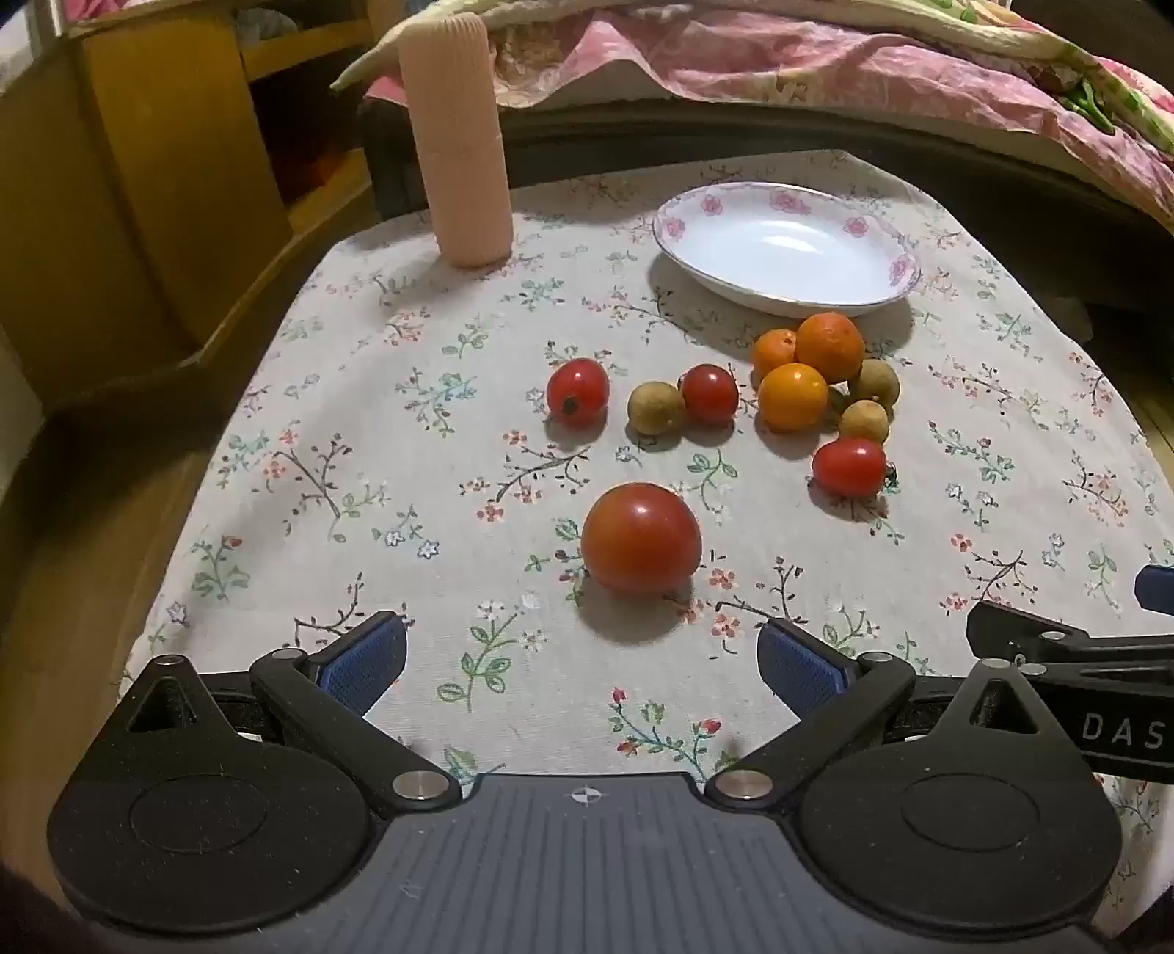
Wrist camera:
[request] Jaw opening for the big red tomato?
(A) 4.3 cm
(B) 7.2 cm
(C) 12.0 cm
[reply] A
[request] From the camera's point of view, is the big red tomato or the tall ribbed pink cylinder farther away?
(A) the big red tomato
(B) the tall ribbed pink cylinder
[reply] B
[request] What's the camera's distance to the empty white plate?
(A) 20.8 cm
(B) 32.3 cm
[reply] B
